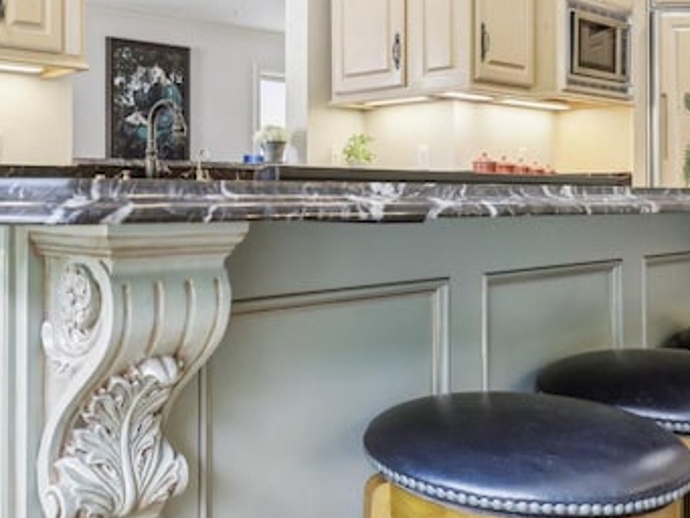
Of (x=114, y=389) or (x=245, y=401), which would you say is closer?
(x=114, y=389)

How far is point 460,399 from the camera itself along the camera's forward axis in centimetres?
109

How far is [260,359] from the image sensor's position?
102 cm

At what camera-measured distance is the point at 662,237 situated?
1798mm

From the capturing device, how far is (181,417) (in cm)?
93

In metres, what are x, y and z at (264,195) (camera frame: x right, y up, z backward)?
(-0.07, 0.05, -0.69)

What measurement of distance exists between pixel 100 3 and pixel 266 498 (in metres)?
7.18

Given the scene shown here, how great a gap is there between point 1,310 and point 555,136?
14.3 ft

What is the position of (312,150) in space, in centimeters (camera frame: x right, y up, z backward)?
(-17, 58, -438)

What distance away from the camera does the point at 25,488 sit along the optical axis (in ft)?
2.59

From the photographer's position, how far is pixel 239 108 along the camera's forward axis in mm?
8751

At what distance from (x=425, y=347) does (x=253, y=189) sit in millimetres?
606

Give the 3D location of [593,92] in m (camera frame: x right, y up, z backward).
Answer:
(1.24, 0.84, -4.21)

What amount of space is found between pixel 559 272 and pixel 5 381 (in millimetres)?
998

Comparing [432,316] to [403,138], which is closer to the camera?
[432,316]

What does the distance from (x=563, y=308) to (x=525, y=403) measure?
0.50 m

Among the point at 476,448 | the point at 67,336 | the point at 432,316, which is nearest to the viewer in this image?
the point at 67,336

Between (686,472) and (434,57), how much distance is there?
10.8ft

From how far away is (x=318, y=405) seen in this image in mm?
1099

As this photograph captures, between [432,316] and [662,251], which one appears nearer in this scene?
[432,316]

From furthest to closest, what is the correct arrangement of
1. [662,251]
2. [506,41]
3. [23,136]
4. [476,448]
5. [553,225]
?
[506,41] → [23,136] → [662,251] → [553,225] → [476,448]

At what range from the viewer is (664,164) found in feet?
14.8

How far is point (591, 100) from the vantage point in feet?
14.1
